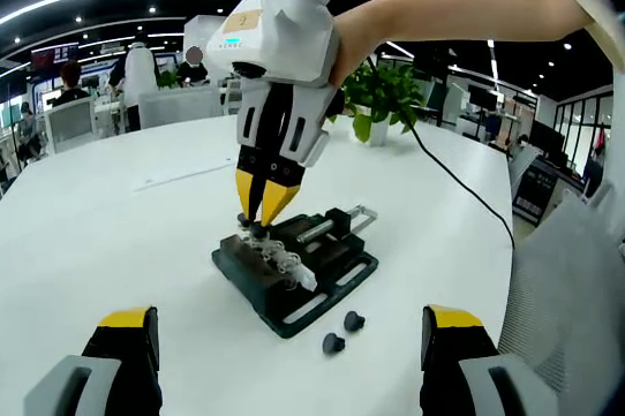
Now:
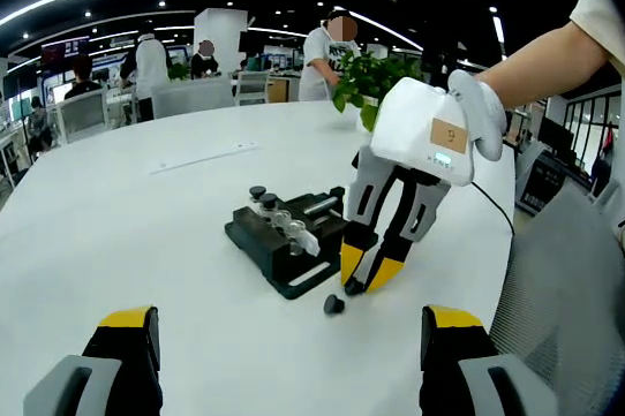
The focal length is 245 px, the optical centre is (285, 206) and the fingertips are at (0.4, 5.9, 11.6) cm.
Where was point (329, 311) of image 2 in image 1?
[328, 351]
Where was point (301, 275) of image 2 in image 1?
[297, 310]
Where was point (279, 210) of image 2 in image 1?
[271, 240]
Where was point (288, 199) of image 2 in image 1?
[279, 222]
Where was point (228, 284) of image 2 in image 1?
[218, 319]
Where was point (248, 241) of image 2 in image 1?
[237, 273]
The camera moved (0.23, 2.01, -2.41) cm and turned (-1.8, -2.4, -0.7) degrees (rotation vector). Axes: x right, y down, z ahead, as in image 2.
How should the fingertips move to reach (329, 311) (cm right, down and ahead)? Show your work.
Same point in image 1: (328, 351)
Lens distortion: too large to triangulate
Estimated depth ≈ 19.9 cm
Right of the camera ≈ 3.8 cm
Down from the camera ≈ 9.3 cm
Offset = (right, down, depth) − fingertips = (3.8, 9.3, 19.9) − (0.4, 5.9, 11.6) = (3.4, 3.4, 8.3) cm
Is that point where the fingertips would close? no
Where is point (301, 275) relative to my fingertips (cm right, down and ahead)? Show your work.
Same point in image 1: (297, 310)
Lens distortion: too large to triangulate
Estimated depth ≈ 24.2 cm
Right of the camera ≈ 1.6 cm
Down from the camera ≈ 7.1 cm
Offset = (right, down, depth) − fingertips = (1.6, 7.1, 24.2) − (0.4, 5.9, 11.6) = (1.2, 1.2, 12.6) cm
Is that point where the fingertips would close? no
